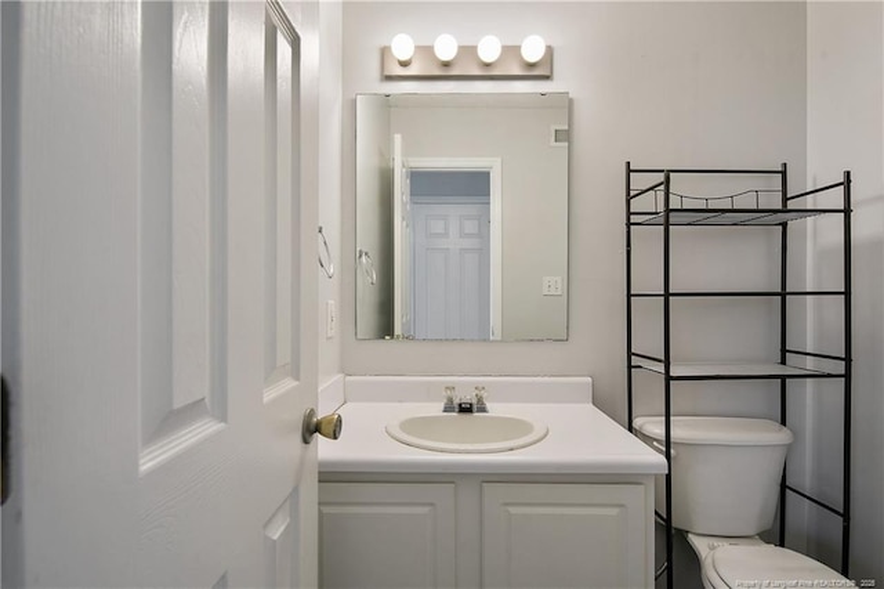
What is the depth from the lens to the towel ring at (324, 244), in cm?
143.8
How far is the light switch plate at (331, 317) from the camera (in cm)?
152.2
